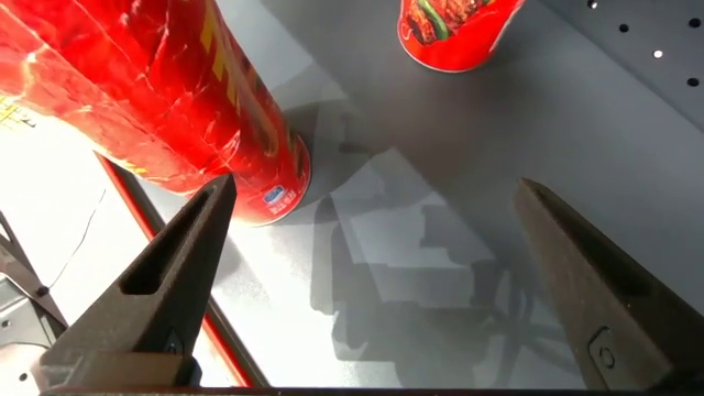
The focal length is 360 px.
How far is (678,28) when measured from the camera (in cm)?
21.4

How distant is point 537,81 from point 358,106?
126 millimetres

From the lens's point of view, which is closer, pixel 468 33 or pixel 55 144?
pixel 468 33

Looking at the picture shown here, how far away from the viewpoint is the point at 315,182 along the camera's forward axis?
23.3 cm

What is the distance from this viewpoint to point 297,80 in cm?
26.0

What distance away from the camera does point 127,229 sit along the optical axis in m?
0.247

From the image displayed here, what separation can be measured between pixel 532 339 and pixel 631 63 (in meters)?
0.197

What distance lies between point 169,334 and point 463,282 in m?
0.173

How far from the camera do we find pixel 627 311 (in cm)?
7.0

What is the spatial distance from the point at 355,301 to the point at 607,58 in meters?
0.241

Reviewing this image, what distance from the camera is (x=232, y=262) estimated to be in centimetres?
22.4

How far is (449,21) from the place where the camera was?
0.648 feet

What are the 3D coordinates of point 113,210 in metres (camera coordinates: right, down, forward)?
(-0.166, 0.009, 0.251)

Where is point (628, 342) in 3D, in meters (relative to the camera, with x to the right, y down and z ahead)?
(0.054, 0.028, 0.069)

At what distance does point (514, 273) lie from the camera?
0.694 ft

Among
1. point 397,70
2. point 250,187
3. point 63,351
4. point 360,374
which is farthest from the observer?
point 397,70

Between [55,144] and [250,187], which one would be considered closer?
[250,187]

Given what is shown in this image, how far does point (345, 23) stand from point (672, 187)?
24.5cm

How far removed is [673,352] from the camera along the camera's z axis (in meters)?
0.062

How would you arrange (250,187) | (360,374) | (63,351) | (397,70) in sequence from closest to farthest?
(63,351) < (250,187) < (360,374) < (397,70)

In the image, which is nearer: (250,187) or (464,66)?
(250,187)

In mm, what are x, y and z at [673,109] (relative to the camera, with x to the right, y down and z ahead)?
(215, -59, 236)

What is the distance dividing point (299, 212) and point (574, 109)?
0.645 feet
